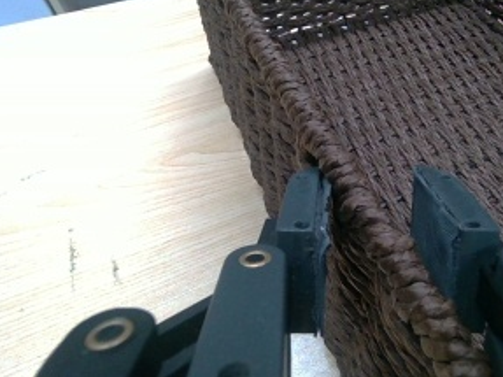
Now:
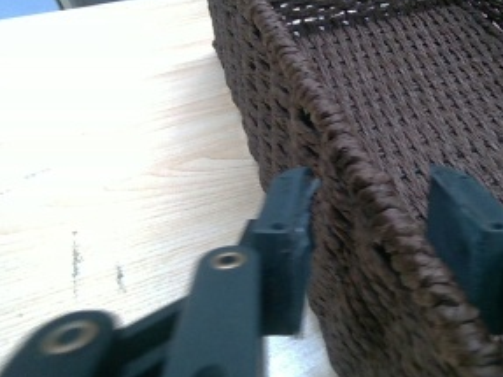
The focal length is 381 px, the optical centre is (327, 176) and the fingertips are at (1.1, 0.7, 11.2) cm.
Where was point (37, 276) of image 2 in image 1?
[36, 272]
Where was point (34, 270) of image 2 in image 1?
[33, 268]
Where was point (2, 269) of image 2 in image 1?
[2, 267]
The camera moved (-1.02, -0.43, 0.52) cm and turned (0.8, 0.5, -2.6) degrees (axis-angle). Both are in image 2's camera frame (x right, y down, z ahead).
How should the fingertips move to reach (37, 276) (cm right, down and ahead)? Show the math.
Match in image 1: (36, 272)
Lens distortion: small
Without the rotation = (36, 272) rotated by (-0.8, -0.5, 2.6) degrees = (25, 265)
Parallax in x = 25 − 37 = -12 px
Pixels from centre = 25 − 327 = -302 px
Depth = (focal length × move right − pixels from centre × move ahead) / parallax = (381 × (-1.02) − (-302) × 0.52) / (-12) = (-388.62 − (-157.04)) / (-12) = -231.58 / (-12) = 19.3 cm
Right of the camera ≈ -14.9 cm
Down from the camera ≈ 5.1 cm
From the fingertips = (right, down, depth) − fingertips = (-14.9, 5.1, 19.3) − (1.1, 0.7, 11.2) = (-16.0, 4.4, 8.1) cm
If I closed now, would that point be between the fingertips? no
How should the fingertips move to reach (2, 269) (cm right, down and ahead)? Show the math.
Match in image 1: (2, 267)
Lens distortion: small
Without the rotation = (2, 267) rotated by (-0.8, -0.5, 2.6) degrees = (-9, 258)
Parallax in x = -9 − 2 = -11 px
Pixels from centre = -9 − 327 = -336 px
Depth = (focal length × move right − pixels from centre × move ahead) / parallax = (381 × (-1.02) − (-336) × 0.52) / (-11) = (-388.62 − (-174.72)) / (-11) = -213.9 / (-11) = 19.4 cm
Right of the camera ≈ -16.8 cm
Down from the camera ≈ 4.8 cm
From the fingertips = (right, down, depth) − fingertips = (-16.8, 4.8, 19.4) − (1.1, 0.7, 11.2) = (-17.9, 4.1, 8.2) cm
If I closed now, would that point be between the fingertips? no
